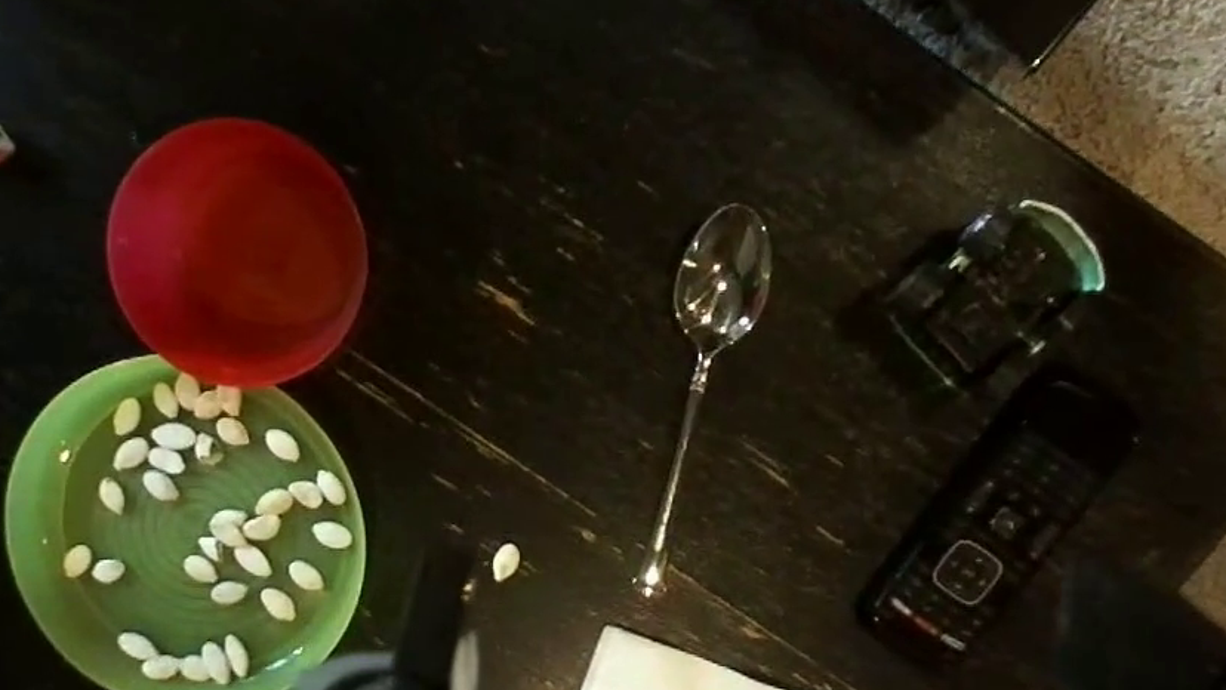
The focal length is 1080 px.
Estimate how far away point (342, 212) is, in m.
0.517
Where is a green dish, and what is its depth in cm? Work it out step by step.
Pixel: (156, 601)
Endpoints: (8, 490), (360, 589)
Size in pixels = sqrt((360 - 8)^2 + (589 - 490)^2) = 366 px
Actual size: about 18.5 cm
Depth = focal length * actual size / size in pixels = 1080 * 18.5 / 366 = 54.6 cm
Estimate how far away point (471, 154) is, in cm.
51.8
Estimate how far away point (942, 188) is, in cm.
50.1
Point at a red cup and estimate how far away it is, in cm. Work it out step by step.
Pixel: (236, 228)
Endpoints: (236, 119), (236, 385)
Size in pixels = 385 - 119 = 266 px
Actual size: about 12.1 cm
Depth = focal length * actual size / size in pixels = 1080 * 12.1 / 266 = 49.1 cm
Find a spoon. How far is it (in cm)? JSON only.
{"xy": [721, 283], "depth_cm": 48.8}
